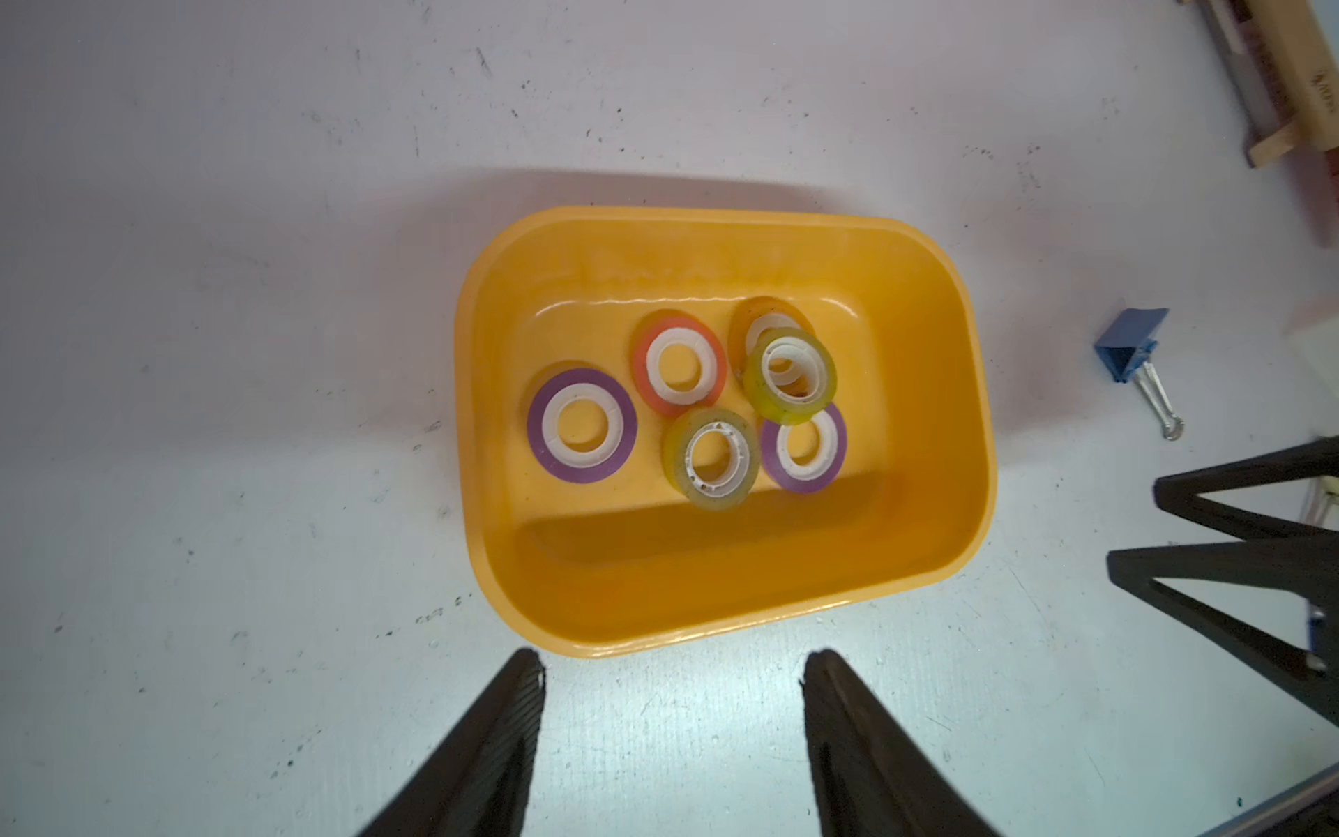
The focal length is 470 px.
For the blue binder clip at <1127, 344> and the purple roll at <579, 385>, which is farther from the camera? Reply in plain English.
The blue binder clip is further.
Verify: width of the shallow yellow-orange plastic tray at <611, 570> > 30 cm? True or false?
False
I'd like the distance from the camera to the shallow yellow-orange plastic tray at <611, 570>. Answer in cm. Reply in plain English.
Roughly 23.7 cm from the viewpoint.
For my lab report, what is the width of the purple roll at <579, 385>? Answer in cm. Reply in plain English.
The purple roll at <579, 385>: about 5.5 cm.
